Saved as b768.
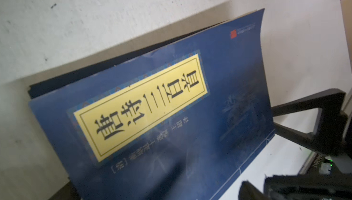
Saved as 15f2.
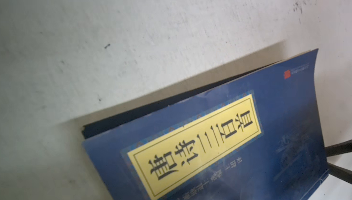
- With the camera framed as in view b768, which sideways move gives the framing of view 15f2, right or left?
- Left.
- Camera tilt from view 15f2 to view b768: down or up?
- Down.
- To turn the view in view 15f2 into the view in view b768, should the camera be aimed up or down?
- Down.
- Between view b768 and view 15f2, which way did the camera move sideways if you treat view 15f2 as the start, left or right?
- Right.
